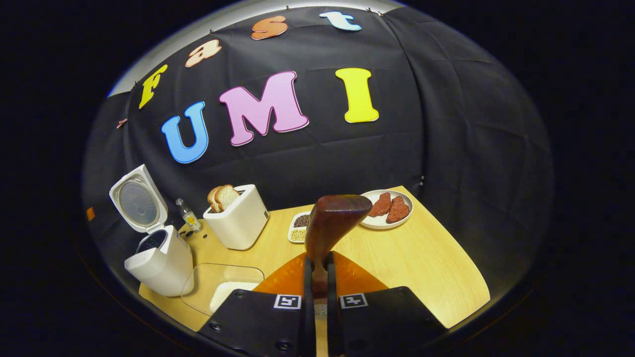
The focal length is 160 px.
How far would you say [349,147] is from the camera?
0.660 metres

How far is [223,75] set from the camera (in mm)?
472

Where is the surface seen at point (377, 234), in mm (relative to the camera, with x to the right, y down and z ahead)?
(155, 155, 378)

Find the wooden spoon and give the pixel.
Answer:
(330, 225)

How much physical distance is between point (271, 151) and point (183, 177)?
53.5cm

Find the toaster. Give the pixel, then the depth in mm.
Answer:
(238, 223), 403 mm

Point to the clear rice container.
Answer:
(223, 292)

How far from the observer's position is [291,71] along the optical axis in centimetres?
51.0

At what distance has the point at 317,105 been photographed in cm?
58.3

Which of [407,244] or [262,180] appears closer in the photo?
[407,244]

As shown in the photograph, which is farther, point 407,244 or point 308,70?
point 308,70

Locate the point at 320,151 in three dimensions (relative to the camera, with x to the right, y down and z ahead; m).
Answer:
(0.013, -0.144, 0.657)

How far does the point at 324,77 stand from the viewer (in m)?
0.535

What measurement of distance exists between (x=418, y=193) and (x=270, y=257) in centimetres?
84.6

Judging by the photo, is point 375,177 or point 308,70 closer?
point 308,70

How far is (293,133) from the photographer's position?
0.618 m

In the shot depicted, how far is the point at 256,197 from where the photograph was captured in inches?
20.60

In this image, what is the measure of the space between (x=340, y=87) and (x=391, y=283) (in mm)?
754

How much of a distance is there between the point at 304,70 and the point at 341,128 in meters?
0.339

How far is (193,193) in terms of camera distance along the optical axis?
2.208ft
